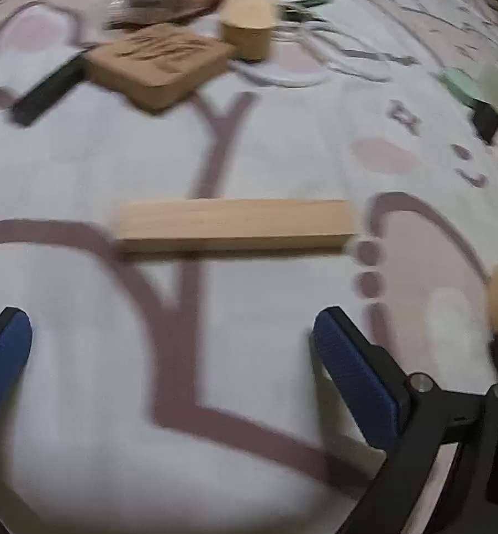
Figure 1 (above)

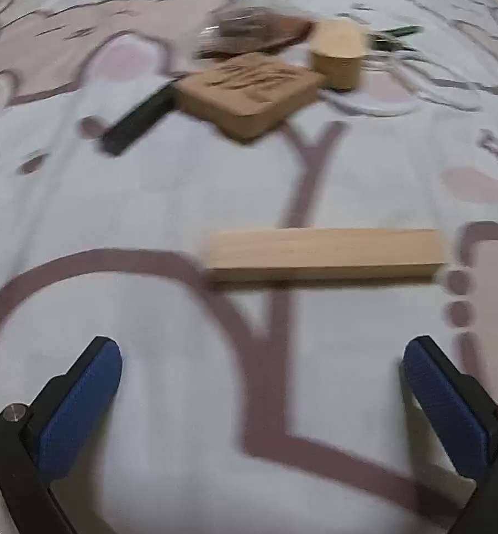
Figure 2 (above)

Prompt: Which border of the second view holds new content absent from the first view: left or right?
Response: Left.

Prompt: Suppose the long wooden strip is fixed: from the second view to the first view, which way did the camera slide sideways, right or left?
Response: Right.

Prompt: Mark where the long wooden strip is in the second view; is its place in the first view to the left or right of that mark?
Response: Left.

